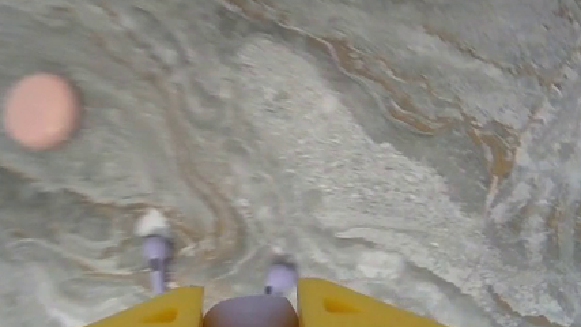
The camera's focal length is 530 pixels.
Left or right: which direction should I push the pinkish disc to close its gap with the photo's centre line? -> right
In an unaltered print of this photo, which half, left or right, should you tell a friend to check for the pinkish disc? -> left
